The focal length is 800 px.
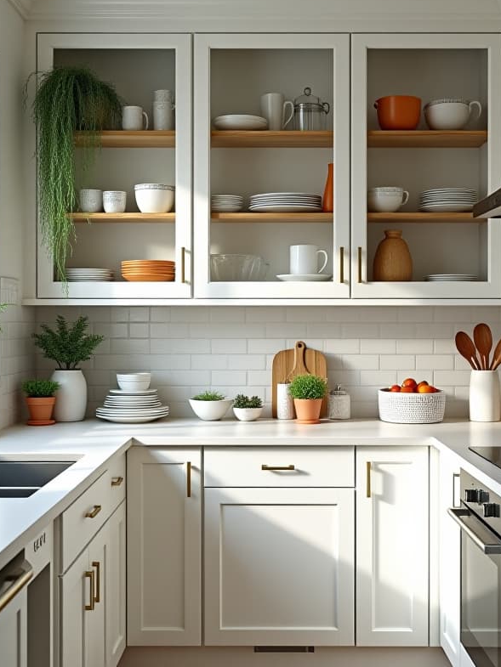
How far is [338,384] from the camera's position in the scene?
11.8 ft

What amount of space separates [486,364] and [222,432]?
1.22 metres

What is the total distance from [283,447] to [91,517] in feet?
2.75

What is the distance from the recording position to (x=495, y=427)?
128 inches

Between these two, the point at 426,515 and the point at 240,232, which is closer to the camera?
the point at 426,515

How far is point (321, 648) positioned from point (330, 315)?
1.41 meters

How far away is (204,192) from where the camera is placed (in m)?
3.28

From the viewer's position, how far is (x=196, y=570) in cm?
301

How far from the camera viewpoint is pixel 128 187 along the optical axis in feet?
11.6

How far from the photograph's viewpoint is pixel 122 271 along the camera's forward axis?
132 inches

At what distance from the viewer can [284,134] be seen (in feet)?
10.9

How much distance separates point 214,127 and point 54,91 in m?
0.65

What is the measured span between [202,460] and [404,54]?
1.92 m

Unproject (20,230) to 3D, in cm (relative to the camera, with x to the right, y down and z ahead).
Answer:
(-94, -42, 332)

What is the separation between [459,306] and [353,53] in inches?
44.9

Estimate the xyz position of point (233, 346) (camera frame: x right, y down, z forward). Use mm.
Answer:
(-76, 58, 3622)

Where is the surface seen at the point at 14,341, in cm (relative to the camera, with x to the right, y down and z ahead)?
(-97, 3, 334)

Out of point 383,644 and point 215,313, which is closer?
point 383,644

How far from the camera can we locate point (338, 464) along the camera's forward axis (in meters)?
3.00

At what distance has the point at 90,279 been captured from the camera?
11.1 feet

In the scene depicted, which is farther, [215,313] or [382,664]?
[215,313]
